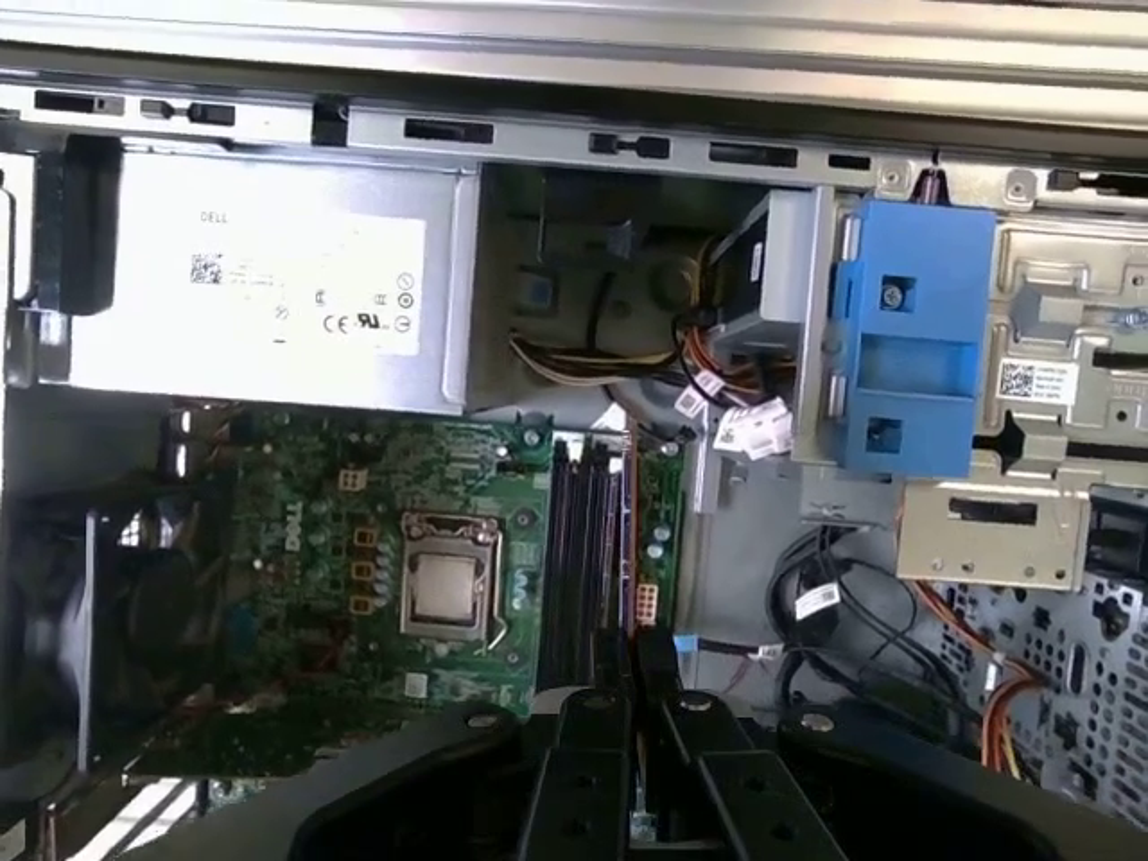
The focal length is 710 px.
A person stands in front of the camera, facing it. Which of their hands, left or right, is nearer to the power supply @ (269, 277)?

right

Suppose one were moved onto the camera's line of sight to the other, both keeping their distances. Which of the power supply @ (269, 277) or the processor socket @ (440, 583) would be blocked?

the processor socket

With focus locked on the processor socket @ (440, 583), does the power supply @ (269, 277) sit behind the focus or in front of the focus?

in front of the focus

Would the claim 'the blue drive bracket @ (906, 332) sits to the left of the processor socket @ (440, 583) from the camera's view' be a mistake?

yes

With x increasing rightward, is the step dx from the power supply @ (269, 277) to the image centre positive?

yes

